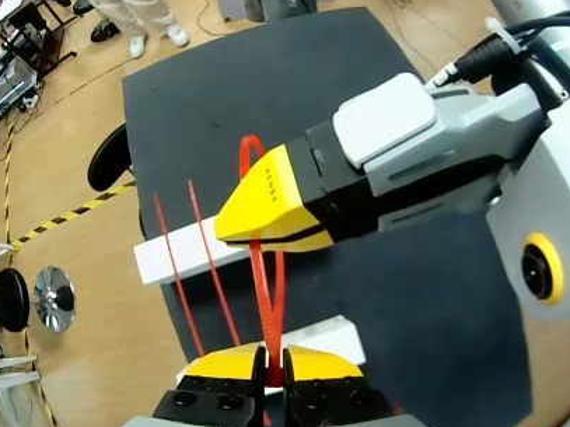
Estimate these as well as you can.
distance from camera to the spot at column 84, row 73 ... 158.4cm
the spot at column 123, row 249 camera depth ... 131.9cm
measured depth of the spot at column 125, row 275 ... 129.3cm
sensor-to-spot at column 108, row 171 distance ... 77.2cm
